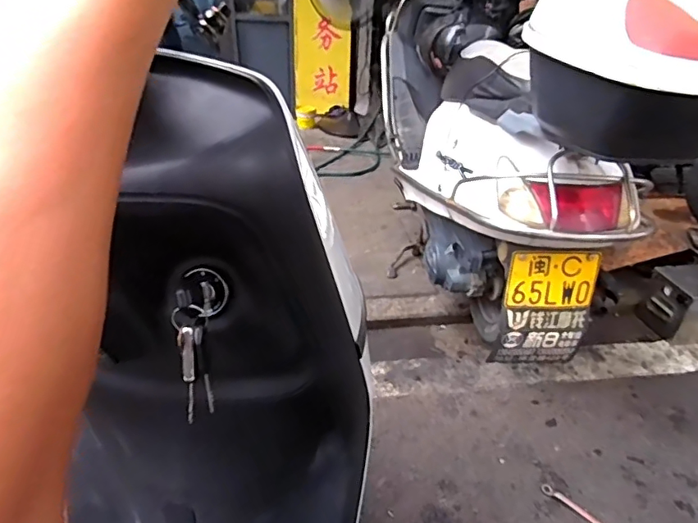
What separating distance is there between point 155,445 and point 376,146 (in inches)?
94.18

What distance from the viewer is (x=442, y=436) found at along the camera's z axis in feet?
3.98

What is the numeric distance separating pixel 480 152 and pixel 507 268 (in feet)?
0.89

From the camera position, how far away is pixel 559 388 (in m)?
1.35

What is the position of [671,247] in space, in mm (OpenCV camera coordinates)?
(1104, -46, 1705)

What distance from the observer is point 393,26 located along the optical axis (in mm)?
2004

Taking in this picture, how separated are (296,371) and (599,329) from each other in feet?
4.67

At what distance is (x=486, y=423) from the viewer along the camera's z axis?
1.25m

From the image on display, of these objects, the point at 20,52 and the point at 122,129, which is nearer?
the point at 20,52

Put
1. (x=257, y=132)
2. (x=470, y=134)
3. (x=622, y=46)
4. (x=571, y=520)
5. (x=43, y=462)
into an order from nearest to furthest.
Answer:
(x=43, y=462), (x=257, y=132), (x=622, y=46), (x=571, y=520), (x=470, y=134)

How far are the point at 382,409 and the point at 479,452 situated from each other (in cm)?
26.5

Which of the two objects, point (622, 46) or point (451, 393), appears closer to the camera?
point (622, 46)

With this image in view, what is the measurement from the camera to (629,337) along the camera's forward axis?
1563mm

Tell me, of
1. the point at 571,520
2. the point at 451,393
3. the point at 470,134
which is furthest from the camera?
the point at 451,393

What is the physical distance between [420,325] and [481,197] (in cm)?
58.2

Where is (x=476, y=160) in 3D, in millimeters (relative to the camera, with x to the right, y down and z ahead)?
(290, -226, 1168)

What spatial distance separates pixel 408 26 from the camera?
6.315 ft

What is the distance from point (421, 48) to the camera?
1801 mm

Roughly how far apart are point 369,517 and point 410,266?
3.127 ft

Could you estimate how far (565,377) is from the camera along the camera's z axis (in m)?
1.39

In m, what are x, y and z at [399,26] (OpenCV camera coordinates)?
(0.190, -0.867, 1.977)

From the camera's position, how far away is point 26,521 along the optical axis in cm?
16.9

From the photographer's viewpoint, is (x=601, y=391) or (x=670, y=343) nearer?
(x=601, y=391)
